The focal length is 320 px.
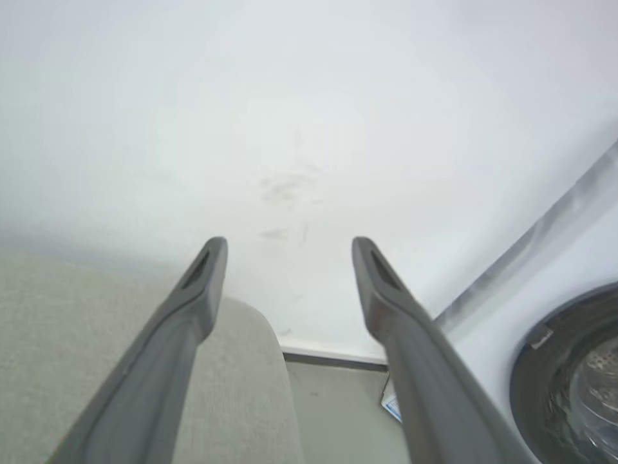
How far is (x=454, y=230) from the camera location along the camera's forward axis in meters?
0.656

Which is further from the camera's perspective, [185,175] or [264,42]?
[185,175]

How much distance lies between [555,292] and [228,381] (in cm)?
62.5

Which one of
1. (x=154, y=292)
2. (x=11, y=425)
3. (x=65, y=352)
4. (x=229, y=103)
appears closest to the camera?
(x=11, y=425)

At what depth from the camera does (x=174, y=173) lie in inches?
18.34

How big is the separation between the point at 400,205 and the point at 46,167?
589mm

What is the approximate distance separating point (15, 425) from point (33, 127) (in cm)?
37.0

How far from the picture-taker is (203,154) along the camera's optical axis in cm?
45.8

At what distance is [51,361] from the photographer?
236mm

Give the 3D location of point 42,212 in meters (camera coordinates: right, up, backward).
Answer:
(-0.418, 0.030, -0.454)

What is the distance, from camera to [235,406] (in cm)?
29.8

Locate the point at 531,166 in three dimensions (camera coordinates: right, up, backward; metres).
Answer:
(0.419, 0.124, -0.614)

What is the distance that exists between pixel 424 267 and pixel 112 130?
637mm

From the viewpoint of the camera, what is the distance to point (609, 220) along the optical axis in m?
0.583

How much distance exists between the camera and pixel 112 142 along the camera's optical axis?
41.7 cm

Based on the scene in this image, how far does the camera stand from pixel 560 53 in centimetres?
48.9

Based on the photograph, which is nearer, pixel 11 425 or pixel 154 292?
pixel 11 425

